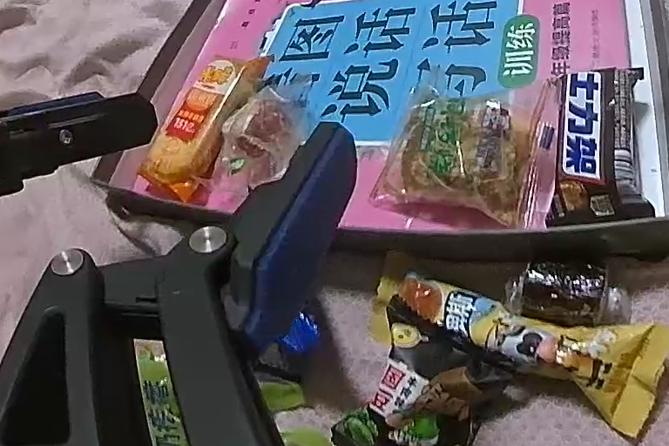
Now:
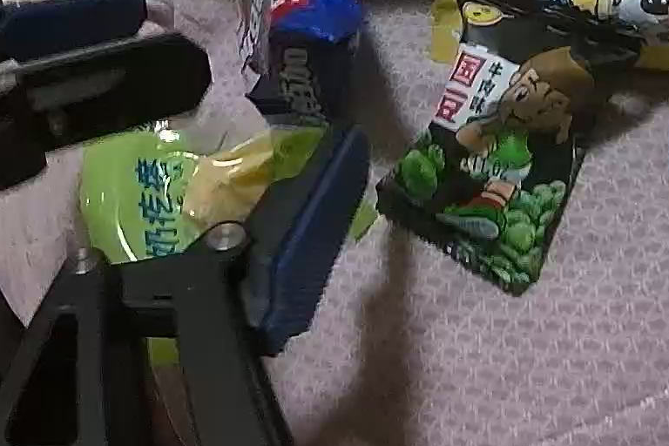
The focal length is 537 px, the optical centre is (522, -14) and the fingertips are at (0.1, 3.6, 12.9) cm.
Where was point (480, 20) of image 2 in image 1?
[403, 342]
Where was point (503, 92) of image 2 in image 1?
[417, 397]
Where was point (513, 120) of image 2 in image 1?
[425, 410]
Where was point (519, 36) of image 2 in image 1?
[430, 356]
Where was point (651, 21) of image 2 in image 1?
[523, 359]
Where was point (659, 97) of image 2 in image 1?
[537, 390]
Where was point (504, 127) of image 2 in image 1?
[419, 414]
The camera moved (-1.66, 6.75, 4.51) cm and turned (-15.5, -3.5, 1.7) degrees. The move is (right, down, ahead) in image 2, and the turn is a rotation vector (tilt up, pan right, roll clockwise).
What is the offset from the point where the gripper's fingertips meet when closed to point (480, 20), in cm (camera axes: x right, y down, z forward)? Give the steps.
Match in image 1: (403, 342)
Lens distortion: too large to triangulate
Depth by eye ≈ 13.0 cm
Right of the camera = (x − centre x) × depth / focal length = (480 − 522) × 13.0 / 537 = -1.0 cm
Down from the camera = (y − centre y) × depth / focal length = (20 − (-14)) × 13.0 / 537 = 0.8 cm
From the fingertips = (right, down, depth) − fingertips = (-1.0, 0.8, 13.0) − (0.1, 3.6, 12.9) = (-1.1, -2.8, 0.1) cm
Between the fingers? no
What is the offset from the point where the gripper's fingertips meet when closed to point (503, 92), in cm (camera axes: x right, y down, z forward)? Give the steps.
Match in image 1: (417, 397)
Lens distortion: too large to triangulate
Depth by eye ≈ 11.6 cm
Right of the camera = (x − centre x) × depth / focal length = (503 − 522) × 11.6 / 537 = -0.4 cm
Down from the camera = (y − centre y) × depth / focal length = (92 − (-14)) × 11.6 / 537 = 2.3 cm
From the fingertips = (right, down, depth) − fingertips = (-0.4, 2.3, 11.6) − (0.1, 3.6, 12.9) = (-0.5, -1.3, -1.3) cm
Between the fingers? maybe
